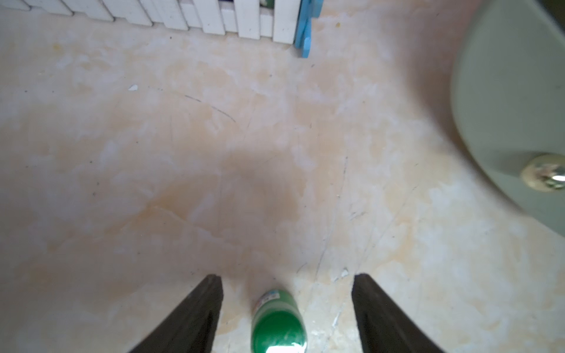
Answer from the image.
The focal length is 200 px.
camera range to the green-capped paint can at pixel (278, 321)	11 cm
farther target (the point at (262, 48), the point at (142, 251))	the point at (262, 48)
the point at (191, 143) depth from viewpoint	16 cm
